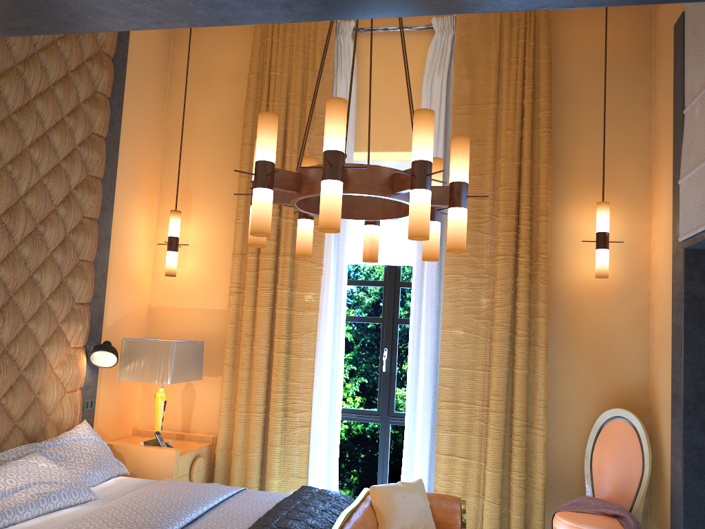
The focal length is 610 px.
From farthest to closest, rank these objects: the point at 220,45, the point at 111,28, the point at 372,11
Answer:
the point at 220,45 → the point at 111,28 → the point at 372,11

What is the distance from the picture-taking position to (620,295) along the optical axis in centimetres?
440

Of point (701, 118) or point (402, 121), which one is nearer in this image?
point (701, 118)

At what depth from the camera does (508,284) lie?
14.2 feet

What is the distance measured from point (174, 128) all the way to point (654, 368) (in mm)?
4211

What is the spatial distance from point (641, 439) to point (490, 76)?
9.11ft

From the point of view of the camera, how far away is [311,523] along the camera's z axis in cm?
305

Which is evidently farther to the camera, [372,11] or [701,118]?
[701,118]

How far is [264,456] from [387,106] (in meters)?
2.90

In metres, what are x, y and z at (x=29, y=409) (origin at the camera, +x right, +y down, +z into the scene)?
(-1.94, 0.80, 3.68)

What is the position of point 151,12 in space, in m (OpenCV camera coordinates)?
(-0.36, -0.48, 1.10)

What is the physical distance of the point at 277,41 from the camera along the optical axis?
493cm

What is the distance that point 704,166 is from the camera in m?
3.26

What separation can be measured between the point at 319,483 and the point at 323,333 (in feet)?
3.65

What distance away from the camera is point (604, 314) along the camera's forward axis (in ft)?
14.4

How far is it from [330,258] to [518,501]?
2.18 m

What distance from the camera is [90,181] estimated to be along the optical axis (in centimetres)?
416

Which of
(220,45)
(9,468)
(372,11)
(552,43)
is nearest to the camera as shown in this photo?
(372,11)

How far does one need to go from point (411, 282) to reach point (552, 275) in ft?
3.60

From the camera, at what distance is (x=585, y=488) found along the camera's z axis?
431 cm

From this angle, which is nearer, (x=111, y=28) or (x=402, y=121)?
(x=111, y=28)

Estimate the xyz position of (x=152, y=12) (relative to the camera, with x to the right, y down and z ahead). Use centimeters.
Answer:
(-36, -48, 110)

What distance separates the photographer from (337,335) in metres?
4.68
